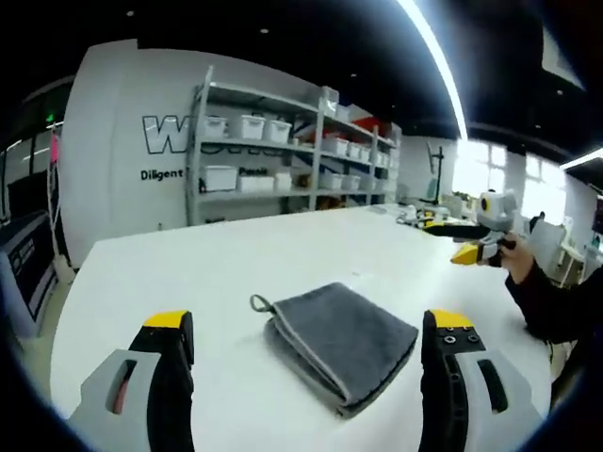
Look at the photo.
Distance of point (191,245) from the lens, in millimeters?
Its depth is about 555 mm.
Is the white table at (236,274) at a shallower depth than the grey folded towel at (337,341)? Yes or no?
No
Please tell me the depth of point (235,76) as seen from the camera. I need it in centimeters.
About 198.5 cm from the camera.
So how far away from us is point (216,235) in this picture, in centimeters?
65.6 cm or so.
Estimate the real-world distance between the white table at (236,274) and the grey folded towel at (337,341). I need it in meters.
It comes to 0.296 m.
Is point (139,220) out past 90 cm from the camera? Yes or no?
Yes
